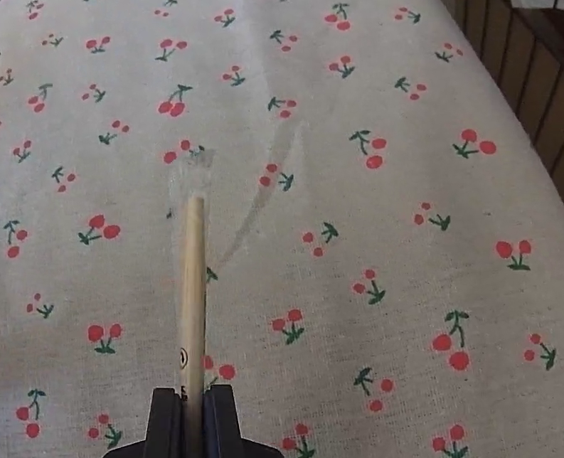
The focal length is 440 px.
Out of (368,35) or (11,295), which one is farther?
(368,35)

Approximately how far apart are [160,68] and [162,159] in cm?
5.2

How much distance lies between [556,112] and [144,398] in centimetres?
36.9

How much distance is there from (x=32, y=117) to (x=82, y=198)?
2.45 inches

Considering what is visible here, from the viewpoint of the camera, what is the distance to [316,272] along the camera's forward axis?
18.0 cm

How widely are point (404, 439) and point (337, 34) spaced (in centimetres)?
17.0

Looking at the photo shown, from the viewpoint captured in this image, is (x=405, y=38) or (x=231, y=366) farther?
(x=405, y=38)

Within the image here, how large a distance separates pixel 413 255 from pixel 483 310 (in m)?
0.03

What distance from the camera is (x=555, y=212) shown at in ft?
0.59

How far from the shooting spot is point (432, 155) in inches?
7.55

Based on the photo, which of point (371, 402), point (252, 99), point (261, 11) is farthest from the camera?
point (261, 11)

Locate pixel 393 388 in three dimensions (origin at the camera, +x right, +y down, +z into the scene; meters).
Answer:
(0.036, 0.049, 0.158)

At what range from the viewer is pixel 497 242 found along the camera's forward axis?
6.89 inches

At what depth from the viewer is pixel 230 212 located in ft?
0.64

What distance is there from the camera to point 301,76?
0.716 feet

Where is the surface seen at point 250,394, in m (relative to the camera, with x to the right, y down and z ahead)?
(-0.009, 0.053, 0.164)

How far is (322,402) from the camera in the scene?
0.523 ft

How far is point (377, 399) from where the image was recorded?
0.16m

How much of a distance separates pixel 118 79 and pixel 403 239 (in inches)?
5.89

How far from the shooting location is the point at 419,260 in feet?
0.58

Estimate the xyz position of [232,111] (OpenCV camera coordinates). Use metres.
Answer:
(-0.020, -0.049, 0.216)

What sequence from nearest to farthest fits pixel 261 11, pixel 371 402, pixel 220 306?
pixel 371 402 < pixel 220 306 < pixel 261 11

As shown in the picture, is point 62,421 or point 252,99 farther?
point 252,99
